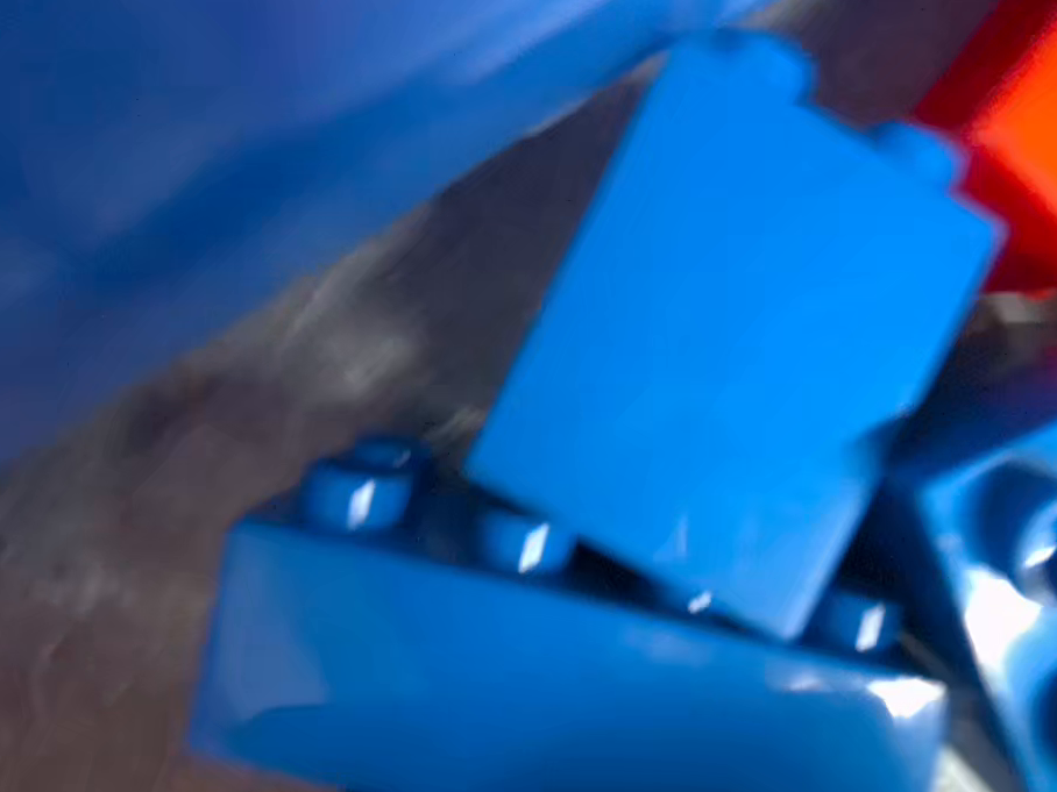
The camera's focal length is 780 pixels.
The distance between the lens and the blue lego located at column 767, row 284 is 6.5cm.
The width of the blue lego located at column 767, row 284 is 3.1cm.
